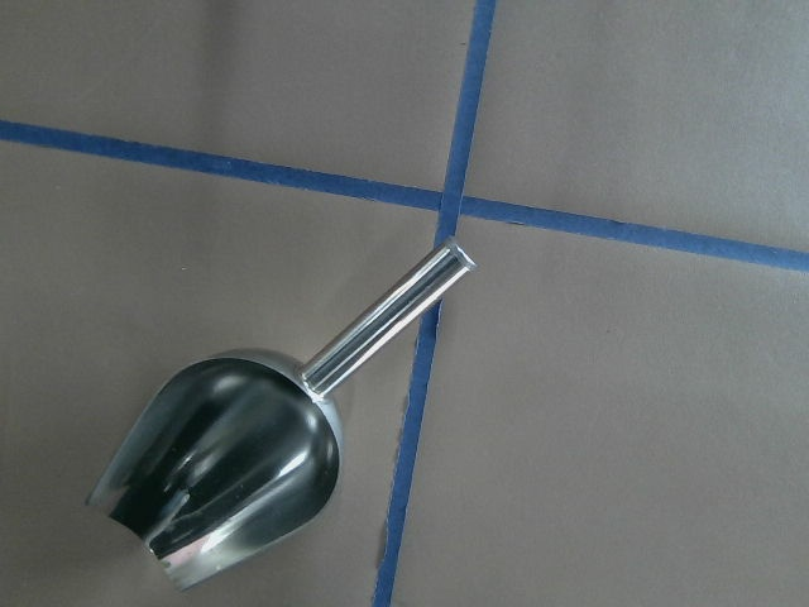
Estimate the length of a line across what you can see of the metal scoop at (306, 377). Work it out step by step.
Real size ≈ 19.6 cm
Edge pixels: (148, 549), (399, 278)
Size in pixels = √((399 − 148)² + (549 − 278)²) = 369 px
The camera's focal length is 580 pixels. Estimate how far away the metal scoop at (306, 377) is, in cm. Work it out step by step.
Depth = focal length × real size / size in pixels = 580 × 19.6 / 369 = 30.8 cm
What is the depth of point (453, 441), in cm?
32.1
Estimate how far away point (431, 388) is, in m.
0.318
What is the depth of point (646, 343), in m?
0.315
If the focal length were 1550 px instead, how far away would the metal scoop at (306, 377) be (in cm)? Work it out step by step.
Depth = focal length × real size / size in pixels = 1550 × 19.6 / 369 = 82.3 cm
